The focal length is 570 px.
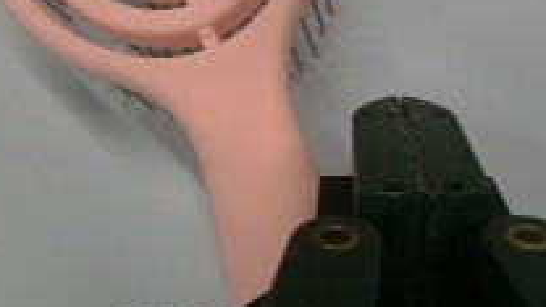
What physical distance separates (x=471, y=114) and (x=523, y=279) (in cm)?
7.4

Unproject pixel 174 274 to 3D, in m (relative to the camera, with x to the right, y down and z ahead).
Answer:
(-0.019, 0.024, 0.122)

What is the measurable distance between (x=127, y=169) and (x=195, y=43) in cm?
4.9

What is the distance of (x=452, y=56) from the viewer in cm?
13.3

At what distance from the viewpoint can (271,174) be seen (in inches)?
3.40

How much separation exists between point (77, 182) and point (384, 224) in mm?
80

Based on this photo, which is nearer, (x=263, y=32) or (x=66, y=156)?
(x=263, y=32)

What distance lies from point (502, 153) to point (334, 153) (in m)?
0.038

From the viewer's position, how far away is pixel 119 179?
0.428ft

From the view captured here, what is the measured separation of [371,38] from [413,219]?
0.239 feet

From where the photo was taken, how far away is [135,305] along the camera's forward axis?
12.1 centimetres

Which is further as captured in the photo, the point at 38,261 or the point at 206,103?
the point at 38,261

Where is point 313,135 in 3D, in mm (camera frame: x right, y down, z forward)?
(10, -4, 130)

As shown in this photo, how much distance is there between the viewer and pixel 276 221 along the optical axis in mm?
85

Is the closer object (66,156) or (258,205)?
(258,205)

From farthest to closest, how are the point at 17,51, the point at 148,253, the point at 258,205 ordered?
the point at 17,51, the point at 148,253, the point at 258,205

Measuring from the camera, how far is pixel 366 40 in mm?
137

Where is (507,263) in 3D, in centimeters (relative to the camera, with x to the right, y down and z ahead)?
(2.6, 1.2, 6.2)

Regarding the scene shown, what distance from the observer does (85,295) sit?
122mm

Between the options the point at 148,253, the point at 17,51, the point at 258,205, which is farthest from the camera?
the point at 17,51

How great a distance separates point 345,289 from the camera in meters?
0.060

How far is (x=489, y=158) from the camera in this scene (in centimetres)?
12.3

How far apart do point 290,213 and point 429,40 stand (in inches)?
2.82
